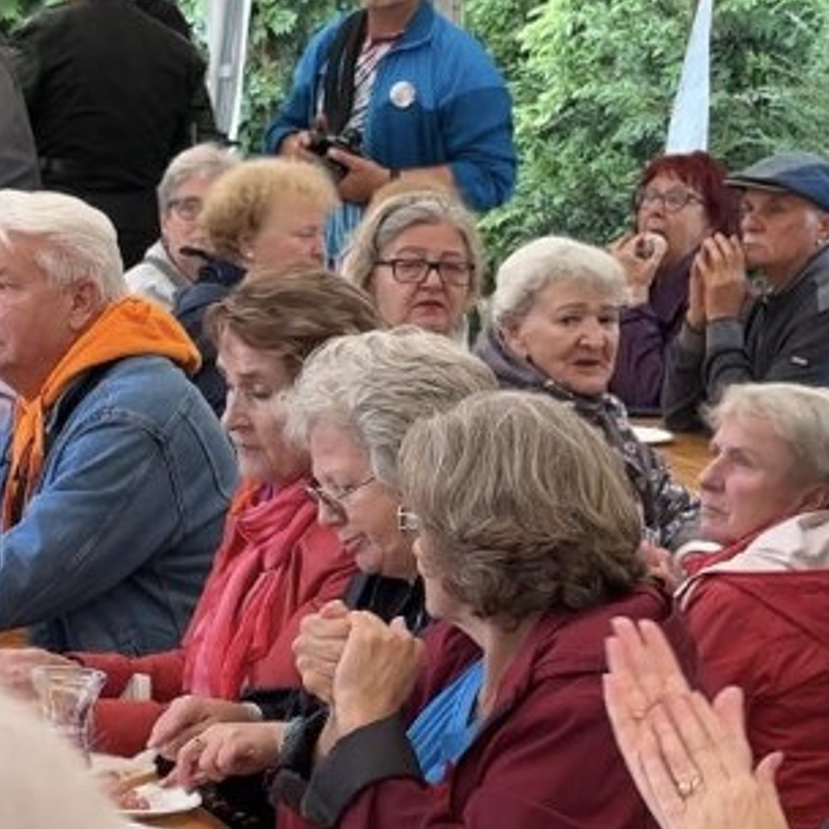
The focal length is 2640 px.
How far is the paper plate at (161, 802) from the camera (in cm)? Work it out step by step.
Edges: (119, 805), (202, 797)
Actual span ≈ 10.8 cm
Apparent span = √((202 − 119)² + (805 − 797)²) = 83 px
Distance from the camera = focal length × actual span / apparent span = 2640 × 10.8 / 83 = 343.5 cm
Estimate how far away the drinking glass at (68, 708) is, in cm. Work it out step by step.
Edges: (79, 664), (79, 749)
Actual span ≈ 10.1 cm
Apparent span = 749 − 664 = 85 px
Distance from the camera = focal length × actual span / apparent span = 2640 × 10.1 / 85 = 313.7 cm
